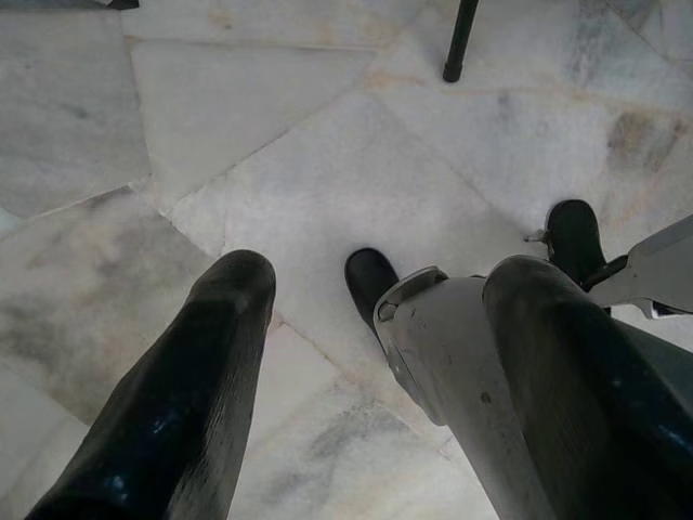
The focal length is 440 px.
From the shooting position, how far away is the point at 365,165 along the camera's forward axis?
1.953 ft

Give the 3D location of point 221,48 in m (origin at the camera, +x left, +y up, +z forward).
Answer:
(0.166, 0.286, 0.576)

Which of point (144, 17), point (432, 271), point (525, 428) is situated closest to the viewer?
point (525, 428)

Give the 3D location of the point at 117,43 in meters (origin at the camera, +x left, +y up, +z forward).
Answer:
(0.301, 0.289, 0.568)

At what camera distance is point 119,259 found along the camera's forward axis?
1.914 ft

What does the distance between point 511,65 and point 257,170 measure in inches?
14.77

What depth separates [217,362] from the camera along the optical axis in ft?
0.204

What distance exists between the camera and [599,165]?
61.7 cm

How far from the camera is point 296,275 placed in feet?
2.001

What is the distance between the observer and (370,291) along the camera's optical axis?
57.7 cm

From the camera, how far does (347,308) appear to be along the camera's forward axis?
61.9cm

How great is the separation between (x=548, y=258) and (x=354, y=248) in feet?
0.971

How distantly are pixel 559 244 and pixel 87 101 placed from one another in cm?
68.0

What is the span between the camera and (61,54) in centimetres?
56.7

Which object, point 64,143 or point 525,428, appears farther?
point 64,143

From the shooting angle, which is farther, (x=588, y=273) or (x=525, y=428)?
(x=588, y=273)

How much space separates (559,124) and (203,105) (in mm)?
495

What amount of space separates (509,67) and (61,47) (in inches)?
23.52

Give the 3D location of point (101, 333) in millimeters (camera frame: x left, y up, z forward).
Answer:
(336, -97, 594)

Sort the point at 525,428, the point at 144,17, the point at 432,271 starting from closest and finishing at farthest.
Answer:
the point at 525,428 → the point at 432,271 → the point at 144,17

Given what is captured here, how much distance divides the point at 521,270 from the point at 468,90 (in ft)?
1.857

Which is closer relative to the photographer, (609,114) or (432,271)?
(432,271)

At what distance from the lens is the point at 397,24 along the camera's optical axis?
57.8cm
